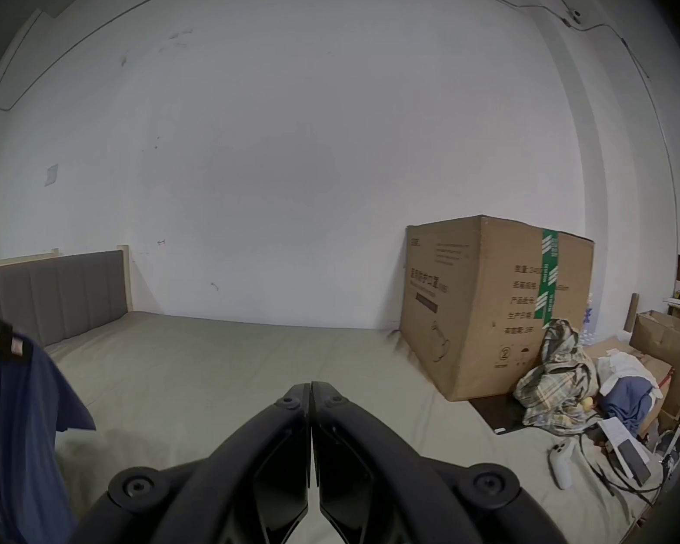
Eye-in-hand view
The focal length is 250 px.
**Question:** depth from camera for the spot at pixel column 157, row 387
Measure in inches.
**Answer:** Approximately 19.8 inches.

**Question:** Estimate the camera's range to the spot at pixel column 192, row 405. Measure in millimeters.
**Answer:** Close to 477 millimeters.

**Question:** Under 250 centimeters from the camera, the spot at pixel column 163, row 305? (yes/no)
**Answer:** yes

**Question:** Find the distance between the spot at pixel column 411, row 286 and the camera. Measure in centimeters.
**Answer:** Estimated at 105.0 centimeters.

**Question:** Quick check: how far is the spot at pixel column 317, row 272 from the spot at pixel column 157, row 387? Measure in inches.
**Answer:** My estimate is 31.9 inches.

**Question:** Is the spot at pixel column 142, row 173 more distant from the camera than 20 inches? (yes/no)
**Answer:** yes

